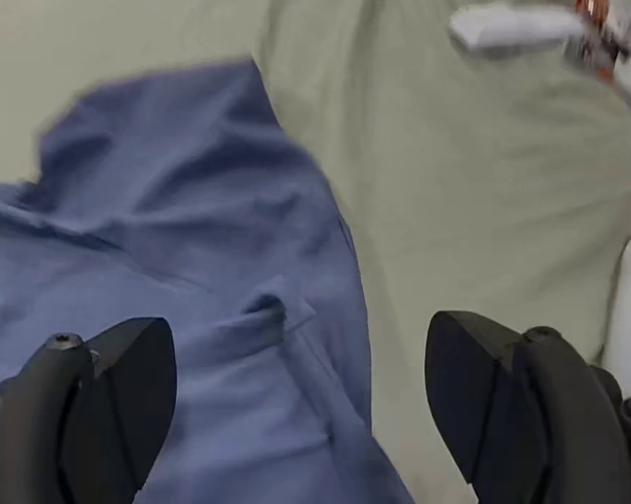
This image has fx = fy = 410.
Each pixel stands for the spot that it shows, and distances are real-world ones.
(1) Distance from pixel (455, 425) to pixel (177, 148)? No need to be exact.
Solution: The distance is about 23cm.
(2) What is the Euclidean distance between pixel (403, 360) and pixel (305, 238)? No need to be exact.
Solution: Close to 8cm.
(3) Report the depth value at pixel (455, 425). No need to be exact.
Solution: About 10cm from the camera.
(4) how far between pixel (424, 317) and pixel (253, 4)
No need to be exact.
Solution: Approximately 36cm.
(5) What distance is pixel (403, 360) from the camera at? No need to be exact.
Solution: Depth: 20cm.
(6) How far is pixel (177, 148) from me, looking through this camera? No need to be exact.
Solution: Around 25cm.
(7) For this photo, is pixel (424, 317) or pixel (424, 92) closer to the camera?
Solution: Pixel (424, 317) is closest.
(8) Estimate the distance between the camera and pixel (253, 4). No need to be exact.
Solution: Around 37cm.
